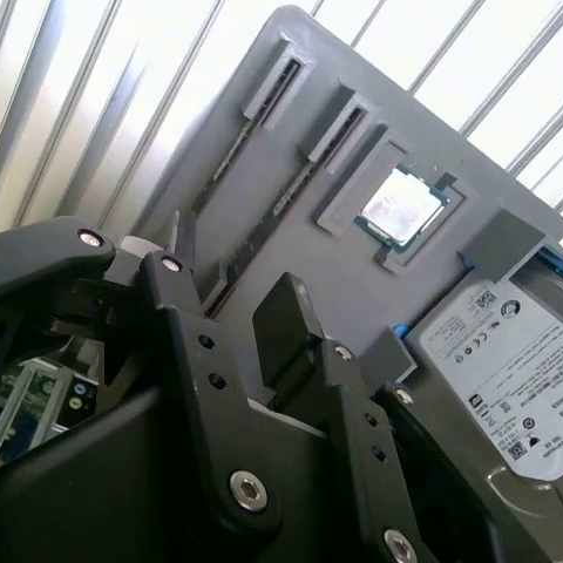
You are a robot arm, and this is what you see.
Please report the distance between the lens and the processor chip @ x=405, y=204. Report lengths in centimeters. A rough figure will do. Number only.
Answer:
24
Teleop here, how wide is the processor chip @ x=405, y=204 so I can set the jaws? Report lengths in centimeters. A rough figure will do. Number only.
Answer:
3
